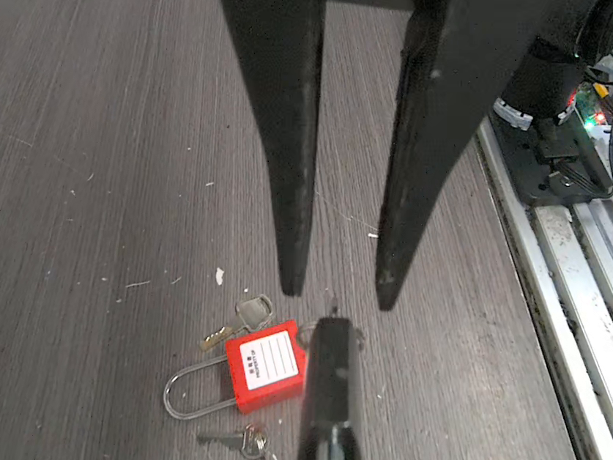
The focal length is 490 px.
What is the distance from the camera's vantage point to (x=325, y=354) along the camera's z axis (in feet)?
0.332

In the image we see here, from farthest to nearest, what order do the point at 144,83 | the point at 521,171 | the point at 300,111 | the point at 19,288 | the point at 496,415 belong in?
the point at 144,83
the point at 521,171
the point at 19,288
the point at 496,415
the point at 300,111

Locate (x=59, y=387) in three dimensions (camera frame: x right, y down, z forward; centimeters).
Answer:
(-15.3, 9.2, 31.2)

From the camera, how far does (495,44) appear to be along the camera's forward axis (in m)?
0.088

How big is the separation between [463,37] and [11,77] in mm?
516

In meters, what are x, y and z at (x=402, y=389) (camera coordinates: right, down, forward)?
(0.060, 0.092, 0.301)

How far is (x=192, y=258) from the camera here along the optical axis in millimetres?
360

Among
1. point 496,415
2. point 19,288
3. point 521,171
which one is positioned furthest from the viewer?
point 521,171

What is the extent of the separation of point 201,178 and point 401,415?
229mm

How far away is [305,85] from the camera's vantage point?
9.4cm

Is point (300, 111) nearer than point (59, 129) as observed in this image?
Yes

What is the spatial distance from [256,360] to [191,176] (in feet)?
0.560

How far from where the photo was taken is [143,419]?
29.8 centimetres

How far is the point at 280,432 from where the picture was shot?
0.290 metres

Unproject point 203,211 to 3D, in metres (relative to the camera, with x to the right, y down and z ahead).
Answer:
(-0.078, -0.014, 0.383)

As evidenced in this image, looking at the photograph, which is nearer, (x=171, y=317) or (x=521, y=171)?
(x=171, y=317)

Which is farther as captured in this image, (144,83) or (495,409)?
(144,83)

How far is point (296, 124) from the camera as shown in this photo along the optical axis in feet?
0.320

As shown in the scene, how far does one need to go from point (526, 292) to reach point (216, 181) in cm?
24.8

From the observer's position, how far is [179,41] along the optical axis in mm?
505

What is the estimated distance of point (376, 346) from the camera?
1.038 ft

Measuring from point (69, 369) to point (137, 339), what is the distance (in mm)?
44

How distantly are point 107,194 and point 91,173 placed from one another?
0.028m
